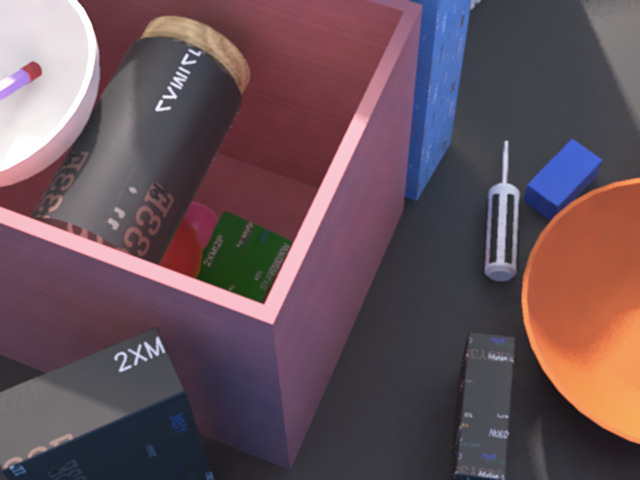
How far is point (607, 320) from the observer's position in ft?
2.572

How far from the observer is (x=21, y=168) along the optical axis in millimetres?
634

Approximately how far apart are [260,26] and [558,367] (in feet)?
0.914

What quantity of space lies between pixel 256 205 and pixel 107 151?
204mm

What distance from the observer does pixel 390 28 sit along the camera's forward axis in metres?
0.652

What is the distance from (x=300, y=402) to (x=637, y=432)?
8.13 inches

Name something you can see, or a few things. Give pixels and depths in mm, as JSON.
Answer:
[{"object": "block", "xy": [562, 179], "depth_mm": 815}, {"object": "screwdriver", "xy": [502, 227], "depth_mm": 798}]

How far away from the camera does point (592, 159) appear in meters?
0.822

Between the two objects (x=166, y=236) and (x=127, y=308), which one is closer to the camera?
(x=127, y=308)

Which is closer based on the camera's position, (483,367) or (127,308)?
(127,308)

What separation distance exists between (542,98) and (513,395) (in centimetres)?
23.3

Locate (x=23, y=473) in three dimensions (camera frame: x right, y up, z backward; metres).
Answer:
(-0.141, -0.111, -0.568)

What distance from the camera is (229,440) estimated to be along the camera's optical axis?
2.435 feet

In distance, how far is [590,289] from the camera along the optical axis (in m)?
0.792

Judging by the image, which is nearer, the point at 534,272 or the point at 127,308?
the point at 127,308

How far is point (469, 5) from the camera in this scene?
71.7cm

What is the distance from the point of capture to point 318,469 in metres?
0.744

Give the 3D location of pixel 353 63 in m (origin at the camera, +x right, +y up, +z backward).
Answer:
(0.019, 0.102, -0.693)
